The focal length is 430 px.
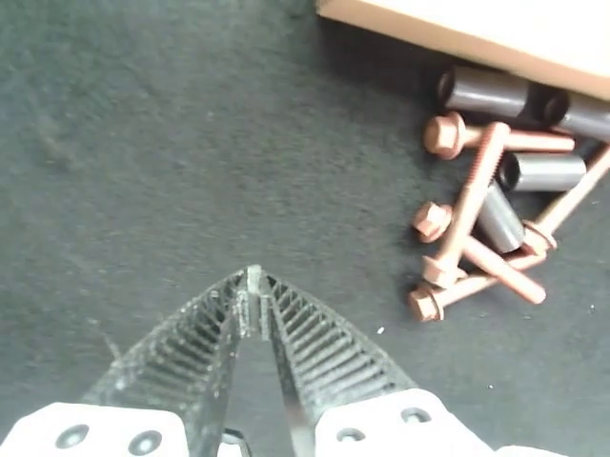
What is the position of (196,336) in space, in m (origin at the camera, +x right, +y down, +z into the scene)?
(-0.023, 0.027, 0.100)

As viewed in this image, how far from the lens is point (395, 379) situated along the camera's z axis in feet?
0.288

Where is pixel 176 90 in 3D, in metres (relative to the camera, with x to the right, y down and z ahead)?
(-0.047, -0.052, 0.172)

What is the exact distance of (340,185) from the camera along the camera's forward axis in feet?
0.620

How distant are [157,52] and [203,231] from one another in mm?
73

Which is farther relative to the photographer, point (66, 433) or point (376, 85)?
point (376, 85)

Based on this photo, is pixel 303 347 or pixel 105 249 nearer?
pixel 303 347

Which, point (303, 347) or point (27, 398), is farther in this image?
point (27, 398)

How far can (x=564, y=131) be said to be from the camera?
0.637 feet

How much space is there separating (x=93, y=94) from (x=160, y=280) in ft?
0.260

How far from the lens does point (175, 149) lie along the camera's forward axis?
0.580 ft

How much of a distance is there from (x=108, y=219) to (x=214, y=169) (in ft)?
0.158

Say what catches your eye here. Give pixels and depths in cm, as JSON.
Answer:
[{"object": "loose sleeves", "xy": [538, 173], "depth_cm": 18.9}]

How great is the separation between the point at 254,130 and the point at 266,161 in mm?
13

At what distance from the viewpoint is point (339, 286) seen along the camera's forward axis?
20.0 cm

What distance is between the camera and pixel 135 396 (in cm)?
8.1

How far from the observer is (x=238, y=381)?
0.664 ft

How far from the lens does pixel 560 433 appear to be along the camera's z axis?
0.242 meters
